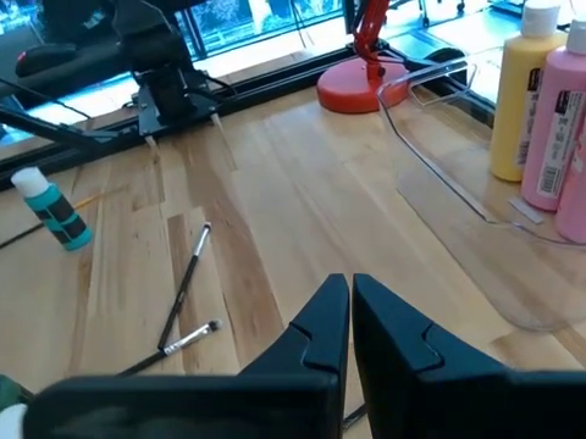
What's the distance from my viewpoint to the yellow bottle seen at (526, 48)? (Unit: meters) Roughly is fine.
0.32 meters
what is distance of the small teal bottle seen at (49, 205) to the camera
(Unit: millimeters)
419 millimeters
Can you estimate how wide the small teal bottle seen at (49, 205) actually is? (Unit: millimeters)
32 millimeters
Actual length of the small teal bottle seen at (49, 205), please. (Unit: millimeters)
102 millimeters
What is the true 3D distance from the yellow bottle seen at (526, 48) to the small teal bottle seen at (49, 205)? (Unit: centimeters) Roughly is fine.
48 centimeters
